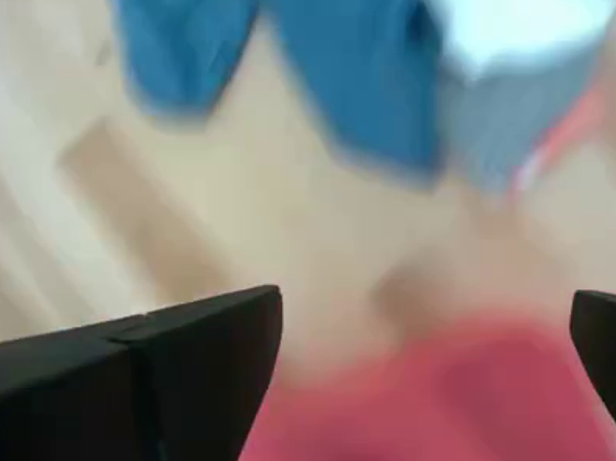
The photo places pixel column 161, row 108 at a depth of 263 mm.
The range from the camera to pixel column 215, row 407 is 79 mm.
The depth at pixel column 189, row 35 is 257 mm.
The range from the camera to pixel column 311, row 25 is 236 mm.
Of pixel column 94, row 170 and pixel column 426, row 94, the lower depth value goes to pixel column 426, row 94.
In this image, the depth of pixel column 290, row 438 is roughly 258 mm.
